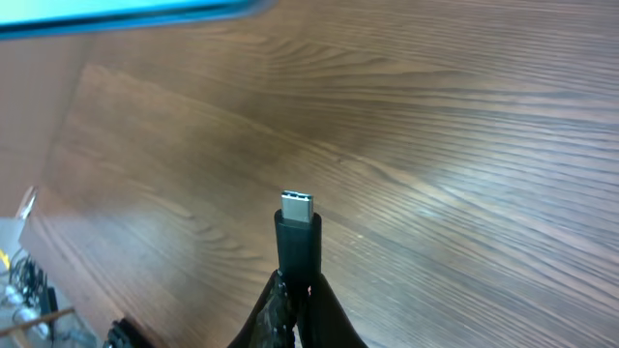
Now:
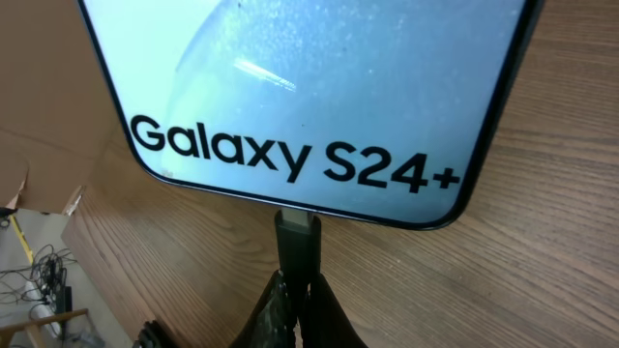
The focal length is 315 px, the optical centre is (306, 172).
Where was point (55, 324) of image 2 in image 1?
[42, 325]
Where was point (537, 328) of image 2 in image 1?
[495, 290]
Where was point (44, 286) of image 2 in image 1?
[26, 289]
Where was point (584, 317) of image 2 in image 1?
[539, 275]
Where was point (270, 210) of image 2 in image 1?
[227, 194]
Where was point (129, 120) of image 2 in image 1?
moved
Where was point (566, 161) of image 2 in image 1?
[520, 119]
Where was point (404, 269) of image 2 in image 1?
[366, 244]
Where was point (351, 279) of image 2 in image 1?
hidden
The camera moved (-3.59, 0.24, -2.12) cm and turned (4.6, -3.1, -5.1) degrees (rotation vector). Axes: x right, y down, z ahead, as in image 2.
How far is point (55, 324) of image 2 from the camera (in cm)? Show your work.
Match in image 1: (42, 325)
Lens distortion: small
With the camera's turn undone = (42, 325) rotated by (-4.6, 3.1, 5.1) degrees = (47, 326)
Shift in x = 47 - 55 = -8 px, too small to triangulate
Estimated depth ≈ 205.7 cm
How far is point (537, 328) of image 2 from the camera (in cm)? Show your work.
Match in image 1: (495, 290)
Lens distortion: small
With the camera's turn undone = (495, 290) rotated by (-4.6, 3.1, 5.1) degrees = (513, 343)
Shift in x = 513 - 537 = -24 px
Pixels from centre = 513 - 306 = 207 px
Depth = (focal length * move right - pixels from centre * move ahead) / shift = (315 * (-3.59) - 207 * (-2.12)) / (-24) = (-1130.85 - (-438.84)) / (-24) = -692.01 / (-24) = 28.8 cm
